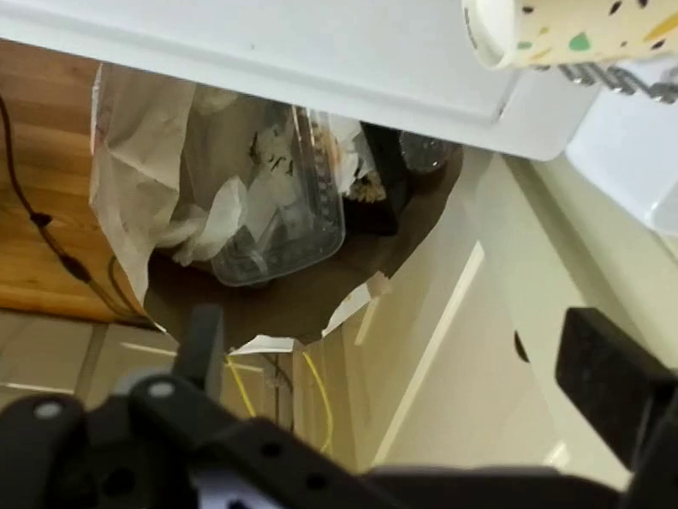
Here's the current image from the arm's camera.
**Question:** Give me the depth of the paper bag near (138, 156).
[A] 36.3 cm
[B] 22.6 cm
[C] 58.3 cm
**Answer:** [C]

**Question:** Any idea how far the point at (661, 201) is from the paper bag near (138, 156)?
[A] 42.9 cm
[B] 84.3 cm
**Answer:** [A]

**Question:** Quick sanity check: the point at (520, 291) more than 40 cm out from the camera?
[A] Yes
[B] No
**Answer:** [A]

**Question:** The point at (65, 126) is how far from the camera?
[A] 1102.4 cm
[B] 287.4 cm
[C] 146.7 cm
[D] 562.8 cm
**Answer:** [C]

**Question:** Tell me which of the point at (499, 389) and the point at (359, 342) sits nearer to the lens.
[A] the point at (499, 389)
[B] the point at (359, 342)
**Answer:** [A]

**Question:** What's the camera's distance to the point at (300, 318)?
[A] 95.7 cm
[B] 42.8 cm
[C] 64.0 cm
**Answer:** [C]

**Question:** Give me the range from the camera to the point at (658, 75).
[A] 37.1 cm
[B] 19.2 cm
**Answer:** [A]

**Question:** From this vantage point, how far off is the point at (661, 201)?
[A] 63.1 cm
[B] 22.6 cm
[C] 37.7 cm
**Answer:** [C]

